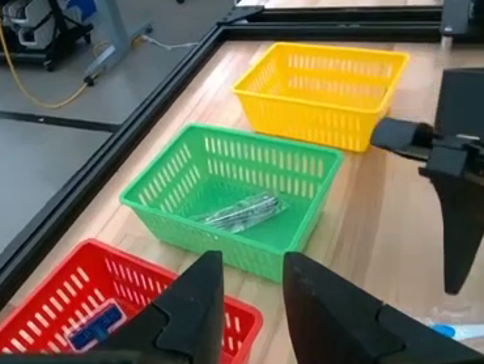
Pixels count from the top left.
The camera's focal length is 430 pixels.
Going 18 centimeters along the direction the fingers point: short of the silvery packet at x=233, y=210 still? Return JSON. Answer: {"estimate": true}
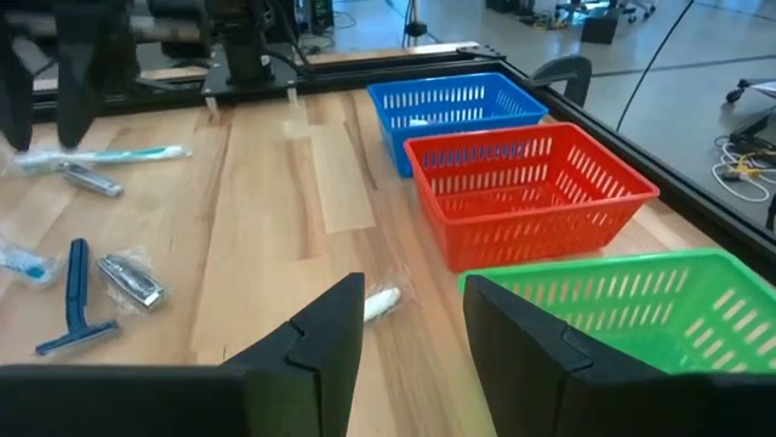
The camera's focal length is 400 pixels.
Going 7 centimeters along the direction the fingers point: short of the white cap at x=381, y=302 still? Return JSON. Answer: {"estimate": true}
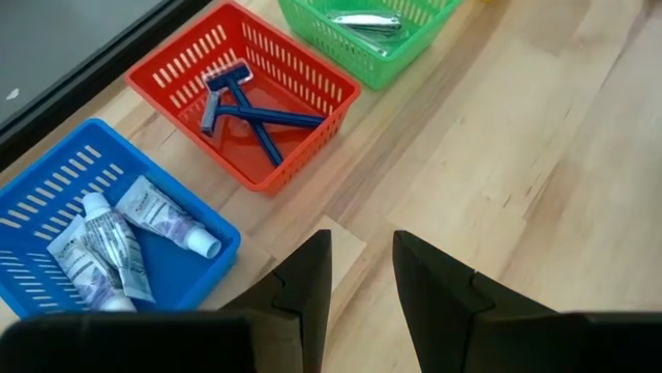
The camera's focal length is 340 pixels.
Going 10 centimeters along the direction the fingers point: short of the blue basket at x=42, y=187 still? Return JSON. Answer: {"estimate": true}
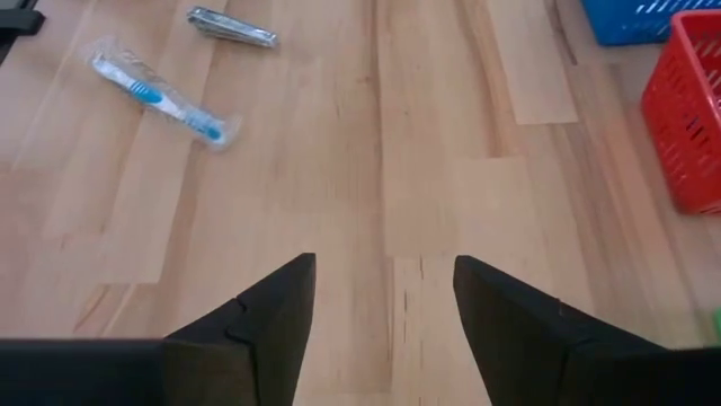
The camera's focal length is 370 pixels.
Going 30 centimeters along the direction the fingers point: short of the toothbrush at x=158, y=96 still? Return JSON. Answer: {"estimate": false}
